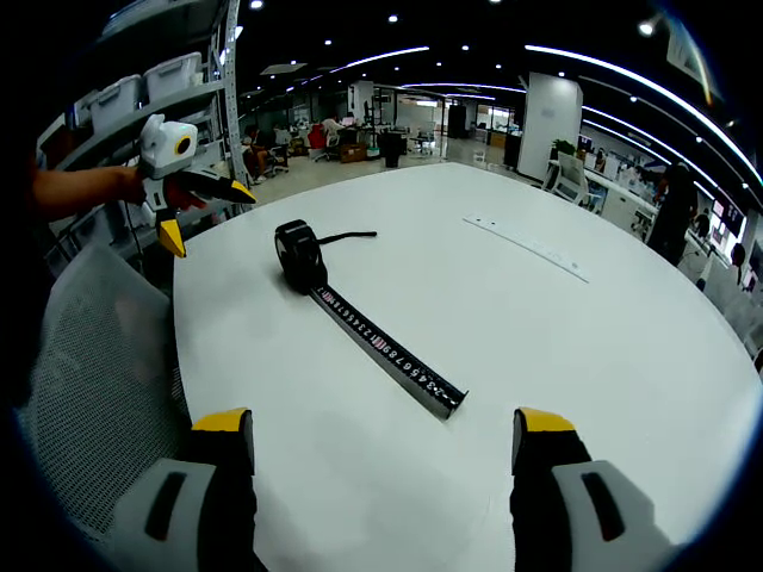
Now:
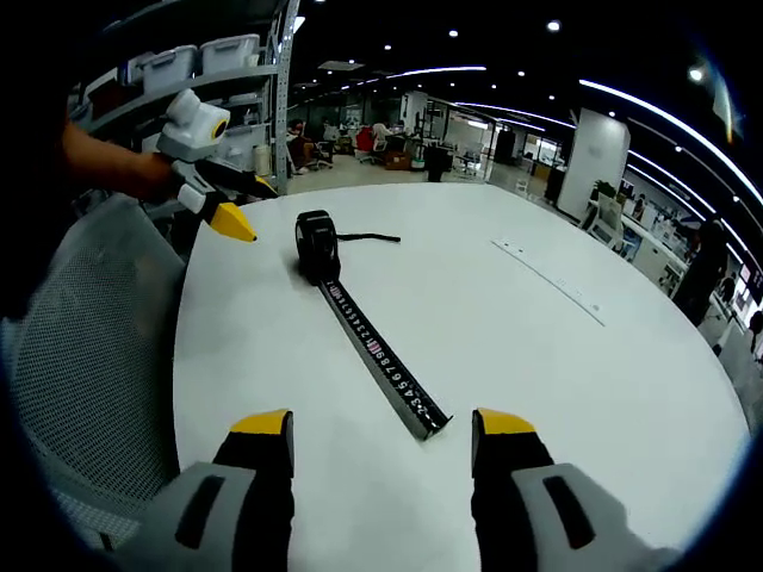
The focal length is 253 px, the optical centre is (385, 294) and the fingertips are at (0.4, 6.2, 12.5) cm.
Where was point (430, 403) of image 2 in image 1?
[445, 383]
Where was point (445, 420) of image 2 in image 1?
[461, 396]
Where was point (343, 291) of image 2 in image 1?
[336, 295]
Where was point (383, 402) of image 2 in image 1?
[398, 391]
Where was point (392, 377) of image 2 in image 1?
[403, 367]
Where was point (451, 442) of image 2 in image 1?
[470, 416]
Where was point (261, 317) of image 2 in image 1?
[257, 333]
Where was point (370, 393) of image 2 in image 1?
[382, 385]
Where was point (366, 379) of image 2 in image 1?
[377, 373]
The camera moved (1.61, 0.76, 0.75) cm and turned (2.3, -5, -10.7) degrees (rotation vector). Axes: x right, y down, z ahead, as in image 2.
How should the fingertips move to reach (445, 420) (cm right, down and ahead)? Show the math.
In image 1: (461, 396)
Lens distortion: significant, but it mostly cancels in the depth
Without the rotation = (461, 396) rotated by (-2.3, 5, 10.7) degrees = (465, 426)
Disparity in x = 465 - 445 = 20 px
Pixels from centre = 465 - 385 = 80 px
Depth = (focal length * move right - pixels from centre * move ahead) / disparity = (253 * 1.61 - 80 * 0.75) / 20 = (407.33 - 60) / 20 = 347.33 / 20 = 17.4 cm
Right of the camera ~ 4.6 cm
Down from the camera ~ 9.7 cm
From the fingertips = (right, down, depth) - fingertips = (4.6, 9.7, 17.4) - (0.4, 6.2, 12.5) = (4.2, 3.5, 4.9) cm
Between the fingers? no
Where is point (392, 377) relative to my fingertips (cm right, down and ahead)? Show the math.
In image 1: (403, 367)
Lens distortion: small
Without the rotation = (403, 367) rotated by (-2.3, 5, 10.7) degrees = (410, 383)
Disparity in x = 410 - 392 = 18 px
Pixels from centre = 410 - 385 = 25 px
Depth = (focal length * move right - pixels from centre * move ahead) / disparity = (253 * 1.61 - 25 * 0.75) / 18 = (407.33 - 18.75) / 18 = 388.58 / 18 = 21.6 cm
Right of the camera ~ 0.6 cm
Down from the camera ~ 7.3 cm
From the fingertips = (right, down, depth) - fingertips = (0.6, 7.3, 21.6) - (0.4, 6.2, 12.5) = (0.2, 1.1, 9.1) cm
Between the fingers? no
